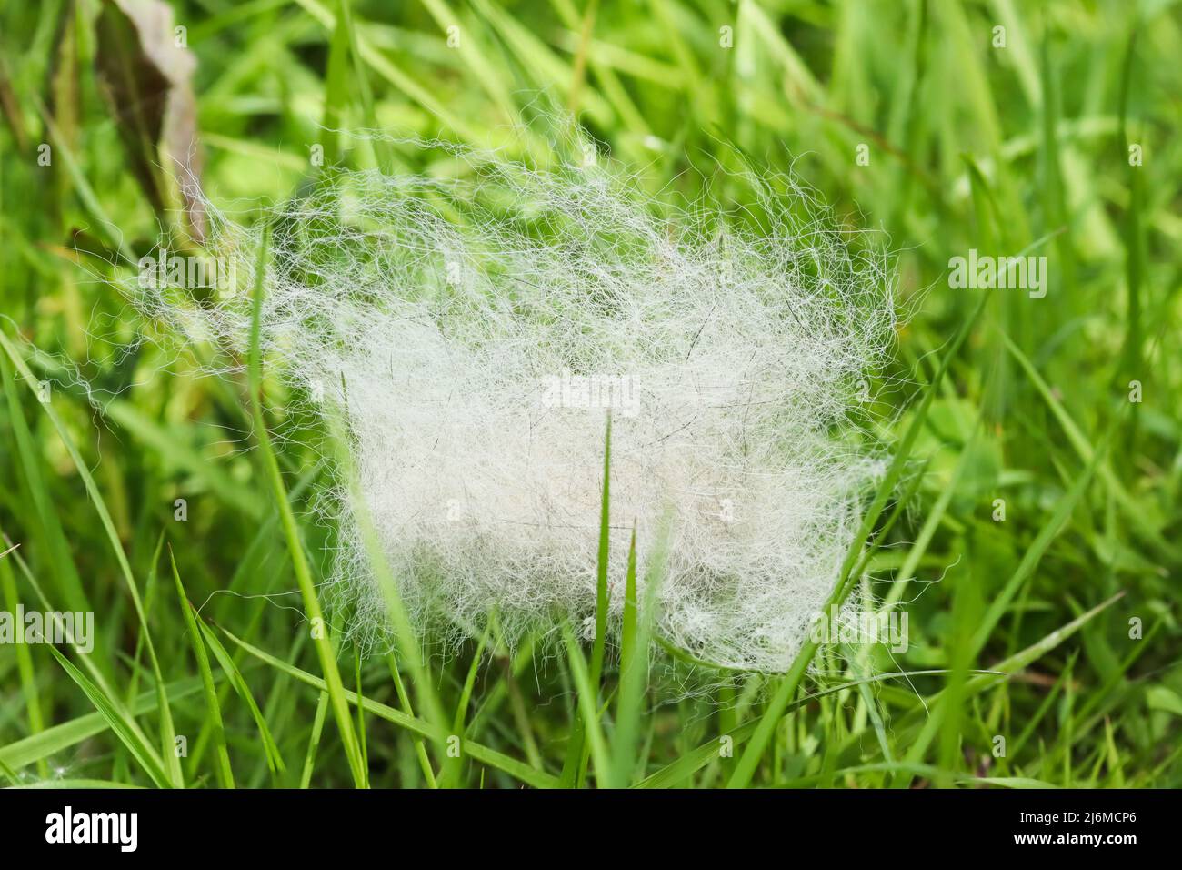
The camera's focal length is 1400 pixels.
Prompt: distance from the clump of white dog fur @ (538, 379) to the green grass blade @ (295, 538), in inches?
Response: 2.0 inches

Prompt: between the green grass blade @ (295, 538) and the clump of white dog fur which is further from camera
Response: the clump of white dog fur

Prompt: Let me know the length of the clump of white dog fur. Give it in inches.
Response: 4.8 inches

